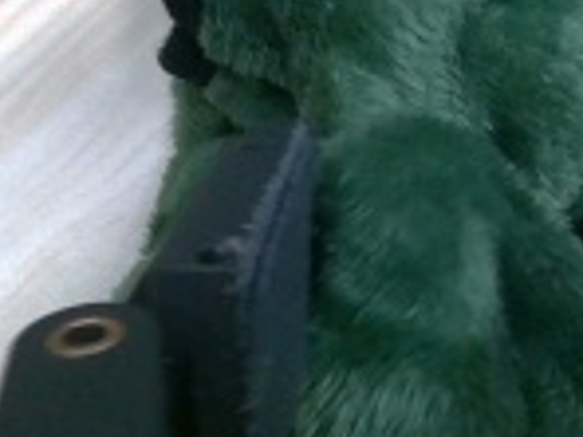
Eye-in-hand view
1. Which of the two, the point at (53, 336) or the point at (419, 395), is further from the camera?
the point at (419, 395)
2. How far does the cloth near (419, 151) lie from the point of view of this shot? Answer in m.
about 0.11 meters
3. At what distance from the camera does the point at (557, 312) appear? Answer in m.
about 0.10 meters
4. From where the camera stands, is the point at (561, 37) or the point at (84, 202) closer?
the point at (561, 37)
5. Checking: how far is the point at (84, 202) from the cloth near (419, 151)? Answer in m.
about 0.11 meters
6. The point at (553, 29) and the point at (411, 242): which is further from the camera?
the point at (553, 29)
